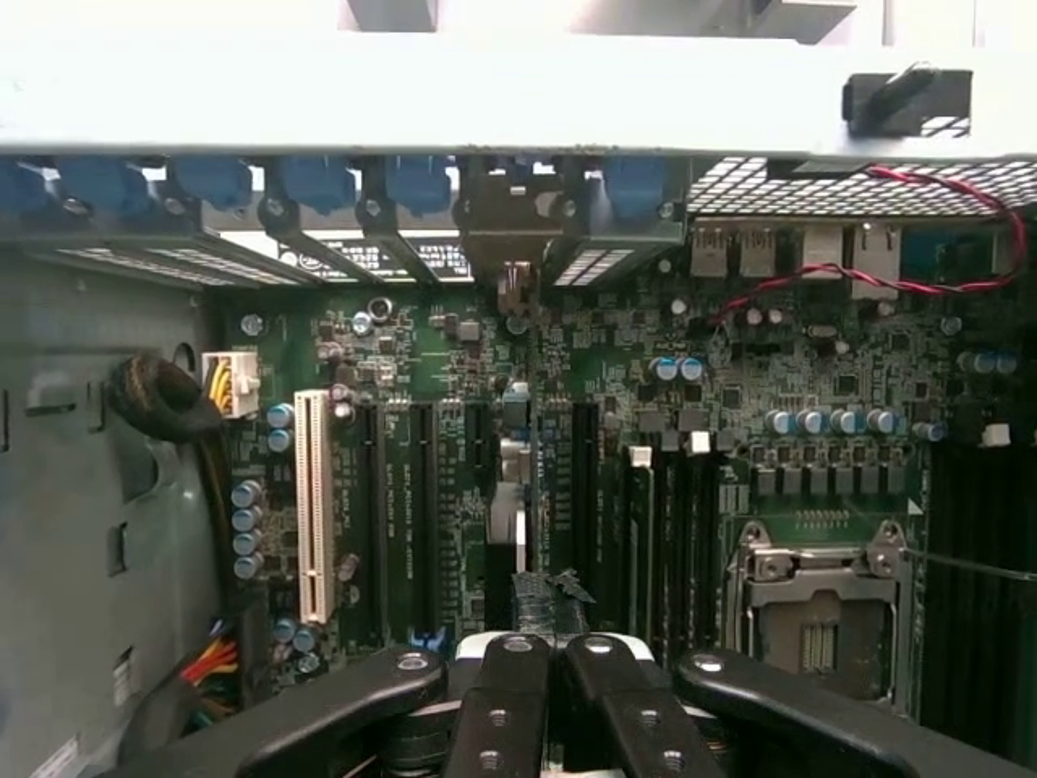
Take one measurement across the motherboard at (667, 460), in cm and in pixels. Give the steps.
True size ≈ 27.3 cm
Edges: (232, 441), (928, 472)
Apparent size = √((928 - 232)² + (472 - 441)²) = 697 px
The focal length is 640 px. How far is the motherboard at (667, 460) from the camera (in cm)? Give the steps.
Distance = focal length × true size / apparent size = 640 × 27.3 / 697 = 25.1 cm
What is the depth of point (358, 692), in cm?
9.1
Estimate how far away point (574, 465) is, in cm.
24.6
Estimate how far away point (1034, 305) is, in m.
0.249
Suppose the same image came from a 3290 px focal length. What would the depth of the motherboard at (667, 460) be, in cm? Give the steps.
Distance = focal length × true size / apparent size = 3290 × 27.3 / 697 = 128.9 cm
